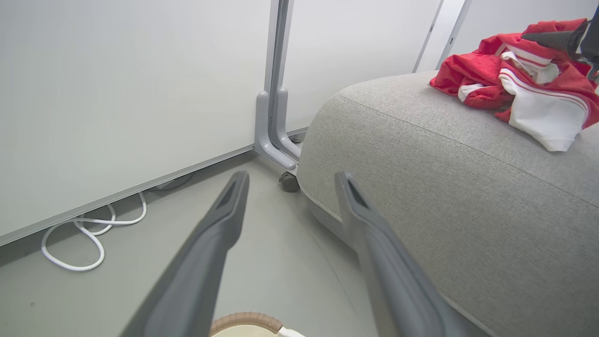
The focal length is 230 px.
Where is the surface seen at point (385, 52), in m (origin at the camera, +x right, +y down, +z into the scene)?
(0.387, -0.493, 1.023)

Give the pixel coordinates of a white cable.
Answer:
[70, 262]

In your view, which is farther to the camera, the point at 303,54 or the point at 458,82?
the point at 303,54

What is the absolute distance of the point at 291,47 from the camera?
0.63 metres

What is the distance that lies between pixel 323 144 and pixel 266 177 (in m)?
0.33

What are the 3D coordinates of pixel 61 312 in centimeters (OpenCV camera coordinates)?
(-39.0, 24.7, 34.2)

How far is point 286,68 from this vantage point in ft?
2.17

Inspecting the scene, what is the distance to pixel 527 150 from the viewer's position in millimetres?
271

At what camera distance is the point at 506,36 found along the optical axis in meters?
0.33

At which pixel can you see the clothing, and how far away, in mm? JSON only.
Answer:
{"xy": [514, 79], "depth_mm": 302}

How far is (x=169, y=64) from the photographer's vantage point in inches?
16.78

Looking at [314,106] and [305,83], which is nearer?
[305,83]

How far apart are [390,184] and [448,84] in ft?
0.69

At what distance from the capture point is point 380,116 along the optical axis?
1.174 ft

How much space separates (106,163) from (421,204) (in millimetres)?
554

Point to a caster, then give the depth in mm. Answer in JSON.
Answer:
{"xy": [288, 181], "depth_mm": 661}

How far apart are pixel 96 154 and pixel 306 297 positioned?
1.550 ft

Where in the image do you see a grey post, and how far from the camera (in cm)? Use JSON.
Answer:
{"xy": [276, 117], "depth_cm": 71.9}

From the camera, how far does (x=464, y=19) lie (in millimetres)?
1122

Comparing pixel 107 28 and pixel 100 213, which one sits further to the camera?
pixel 100 213

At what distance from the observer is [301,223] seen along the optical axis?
0.58m
